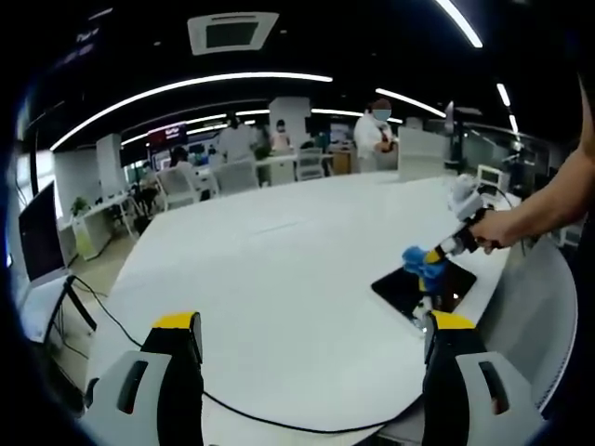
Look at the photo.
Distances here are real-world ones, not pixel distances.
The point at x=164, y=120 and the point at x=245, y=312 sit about 6.35m from each other.
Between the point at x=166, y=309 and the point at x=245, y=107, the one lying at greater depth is the point at x=245, y=107.
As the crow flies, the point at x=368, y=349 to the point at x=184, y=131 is 3.11m.
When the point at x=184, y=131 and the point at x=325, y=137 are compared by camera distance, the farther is the point at x=325, y=137.
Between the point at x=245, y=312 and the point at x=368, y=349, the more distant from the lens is the point at x=245, y=312.
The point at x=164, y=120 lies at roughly 3.94m from the camera.
